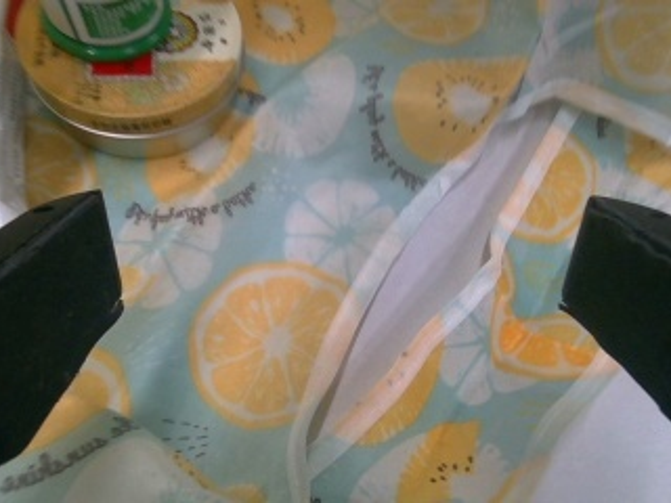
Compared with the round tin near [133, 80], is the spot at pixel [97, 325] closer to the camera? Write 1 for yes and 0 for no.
1
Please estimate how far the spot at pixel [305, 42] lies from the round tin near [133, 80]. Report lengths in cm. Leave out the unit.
7
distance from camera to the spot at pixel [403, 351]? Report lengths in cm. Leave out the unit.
15
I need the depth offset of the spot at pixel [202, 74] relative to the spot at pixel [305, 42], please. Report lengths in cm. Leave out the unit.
-4
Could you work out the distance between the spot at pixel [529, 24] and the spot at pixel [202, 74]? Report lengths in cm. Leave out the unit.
11
